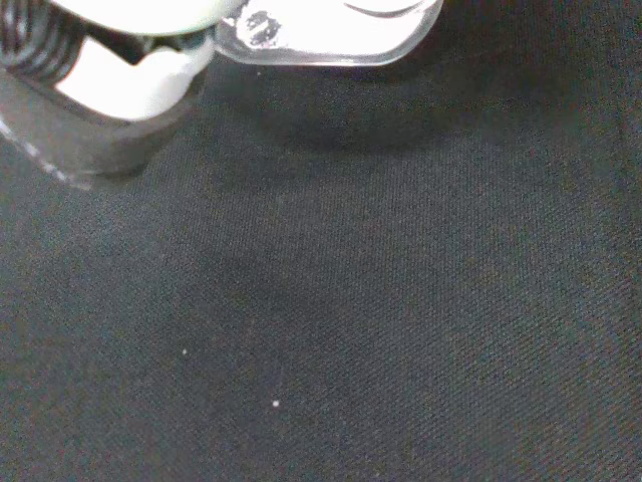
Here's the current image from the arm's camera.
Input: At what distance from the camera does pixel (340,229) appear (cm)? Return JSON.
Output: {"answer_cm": 13.1}
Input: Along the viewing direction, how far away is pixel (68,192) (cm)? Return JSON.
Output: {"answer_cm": 14.5}
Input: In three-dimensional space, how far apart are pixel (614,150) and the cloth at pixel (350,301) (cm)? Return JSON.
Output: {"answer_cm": 6.4}
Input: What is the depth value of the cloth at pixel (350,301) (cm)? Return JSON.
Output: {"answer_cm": 12.4}
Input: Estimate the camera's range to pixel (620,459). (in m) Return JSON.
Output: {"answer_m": 0.106}
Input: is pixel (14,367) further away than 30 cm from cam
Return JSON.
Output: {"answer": false}
